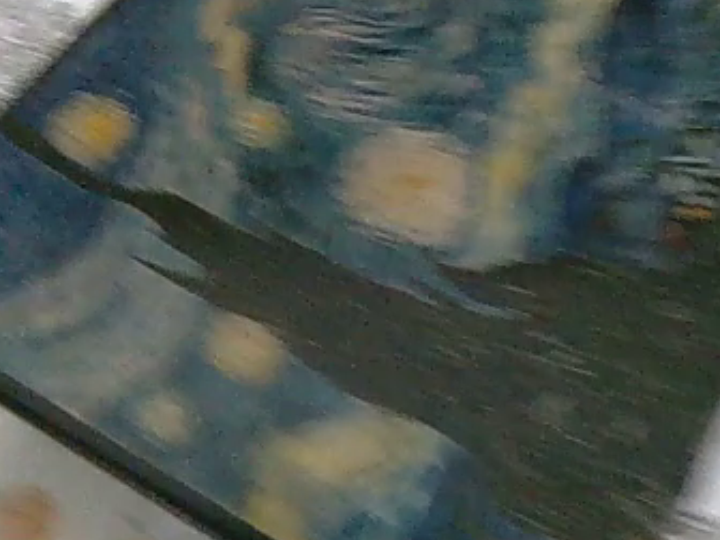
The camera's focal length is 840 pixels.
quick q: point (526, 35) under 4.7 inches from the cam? no
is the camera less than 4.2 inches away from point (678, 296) no
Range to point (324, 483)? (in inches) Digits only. 6.7
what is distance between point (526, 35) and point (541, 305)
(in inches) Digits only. 2.9
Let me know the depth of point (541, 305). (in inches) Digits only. 7.3
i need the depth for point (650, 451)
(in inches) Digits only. 6.8
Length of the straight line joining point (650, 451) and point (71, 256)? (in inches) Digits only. 5.1
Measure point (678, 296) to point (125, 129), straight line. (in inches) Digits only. 5.2
